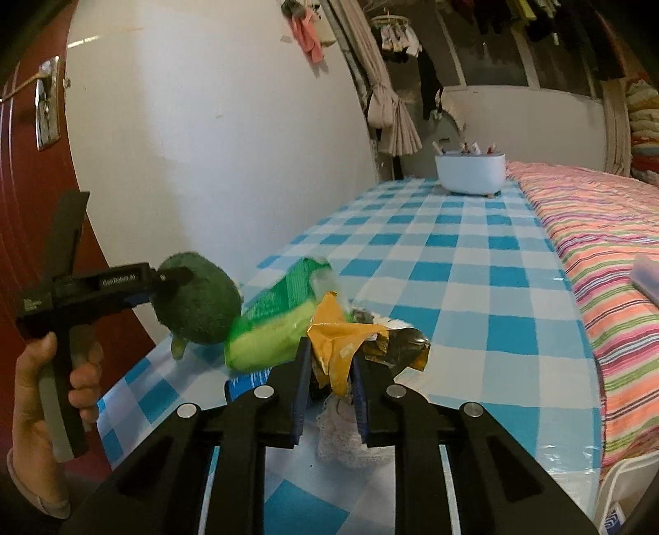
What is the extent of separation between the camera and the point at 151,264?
0.49 meters

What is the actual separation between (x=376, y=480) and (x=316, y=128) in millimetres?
1184

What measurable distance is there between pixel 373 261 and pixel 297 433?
36.1cm

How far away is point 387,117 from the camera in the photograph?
4.407ft

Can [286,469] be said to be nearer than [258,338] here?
Yes

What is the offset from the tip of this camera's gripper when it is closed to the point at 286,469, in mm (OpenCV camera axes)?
(-34, 107, 21)

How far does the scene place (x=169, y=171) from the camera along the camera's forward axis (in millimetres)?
497

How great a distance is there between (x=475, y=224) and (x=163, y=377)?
59.4 cm

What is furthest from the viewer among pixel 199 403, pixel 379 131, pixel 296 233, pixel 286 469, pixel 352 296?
pixel 379 131

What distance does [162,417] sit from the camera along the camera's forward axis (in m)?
0.21

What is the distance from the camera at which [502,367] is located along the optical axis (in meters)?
0.17

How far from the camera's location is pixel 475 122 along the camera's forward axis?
1.78m

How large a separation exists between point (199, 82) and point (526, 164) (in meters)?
1.44

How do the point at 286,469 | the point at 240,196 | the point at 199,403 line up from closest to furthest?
the point at 286,469 < the point at 199,403 < the point at 240,196

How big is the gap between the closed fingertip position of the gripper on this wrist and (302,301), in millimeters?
110

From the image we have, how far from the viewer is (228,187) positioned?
663 millimetres

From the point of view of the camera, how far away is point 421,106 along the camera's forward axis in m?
1.48

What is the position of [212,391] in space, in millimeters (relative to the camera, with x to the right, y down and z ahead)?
(-129, 123, 238)

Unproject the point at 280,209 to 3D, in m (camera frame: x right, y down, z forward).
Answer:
(-0.171, -0.247, 0.857)

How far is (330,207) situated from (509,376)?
1051 mm

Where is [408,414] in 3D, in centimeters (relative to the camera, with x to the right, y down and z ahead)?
(2.4, 4.1, 6.7)

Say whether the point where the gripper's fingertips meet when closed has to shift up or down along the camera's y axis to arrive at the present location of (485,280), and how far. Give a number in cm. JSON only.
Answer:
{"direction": "up", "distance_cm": 3.6}

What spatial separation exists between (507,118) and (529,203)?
211.0 centimetres

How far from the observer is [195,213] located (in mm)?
583

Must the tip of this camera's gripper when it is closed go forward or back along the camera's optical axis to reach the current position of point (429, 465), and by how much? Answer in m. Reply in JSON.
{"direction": "back", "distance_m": 0.083}

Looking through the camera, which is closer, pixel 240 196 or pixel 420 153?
pixel 240 196
